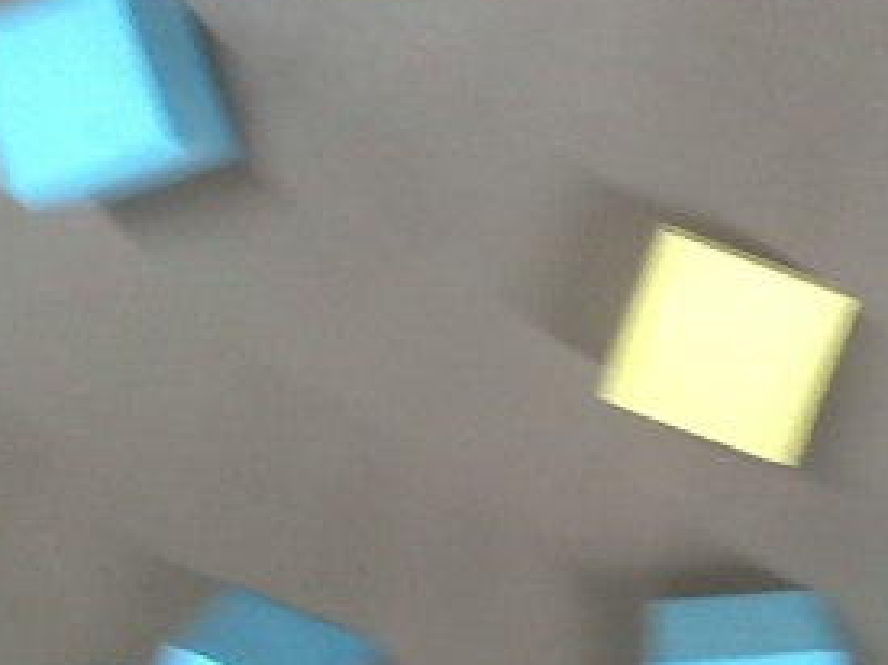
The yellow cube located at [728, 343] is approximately 7 centimeters in width.
